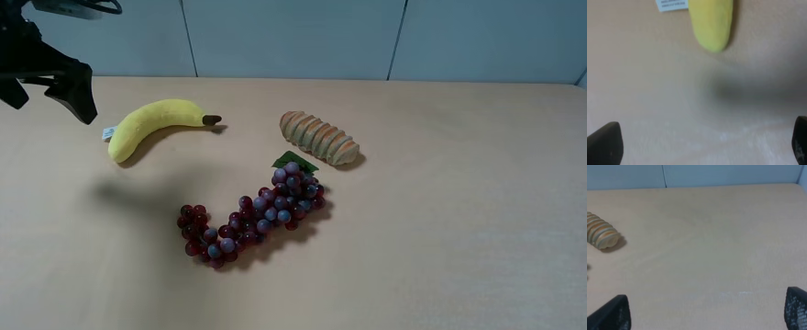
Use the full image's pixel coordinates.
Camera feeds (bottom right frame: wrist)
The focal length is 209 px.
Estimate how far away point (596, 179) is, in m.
0.66
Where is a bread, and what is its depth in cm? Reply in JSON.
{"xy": [602, 235], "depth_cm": 46.0}
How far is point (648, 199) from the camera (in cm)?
64.1
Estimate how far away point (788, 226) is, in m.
0.55
